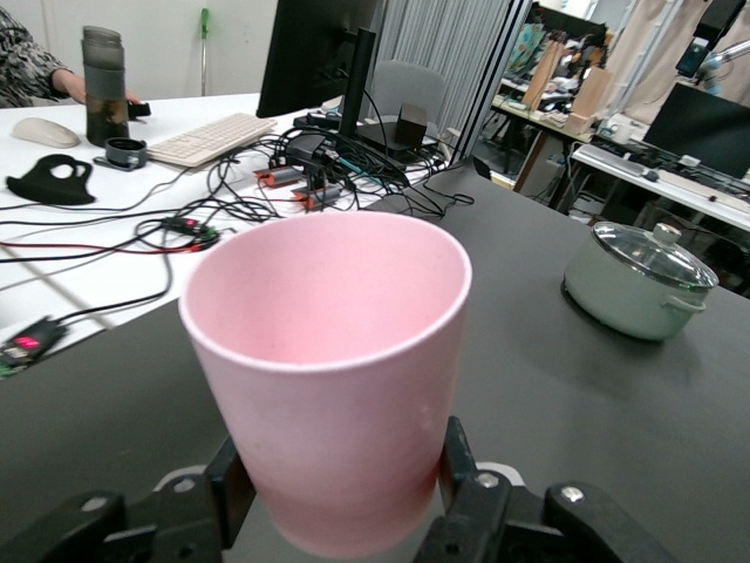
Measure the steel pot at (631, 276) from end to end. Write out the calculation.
Actual size ≈ 21.6 cm
Edges: (611, 326), (674, 228)
Apparent size = sqrt((674 - 611)^2 + (326 - 228)^2) = 117 px
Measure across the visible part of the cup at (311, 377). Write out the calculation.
Actual size ≈ 9.7 cm
Edges: (286, 537), (337, 214)
Apparent size = sqrt((337 - 286)^2 + (537 - 214)^2) = 327 px
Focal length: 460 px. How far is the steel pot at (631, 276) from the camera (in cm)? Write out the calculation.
Distance from the camera = focal length * actual size / apparent size = 460 * 21.6 / 117 = 84.9 cm
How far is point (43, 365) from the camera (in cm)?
47.7
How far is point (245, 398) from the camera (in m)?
0.093
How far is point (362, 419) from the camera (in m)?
0.094
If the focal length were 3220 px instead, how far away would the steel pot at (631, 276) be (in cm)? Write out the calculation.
Distance from the camera = focal length * actual size / apparent size = 3220 * 21.6 / 117 = 594.5 cm
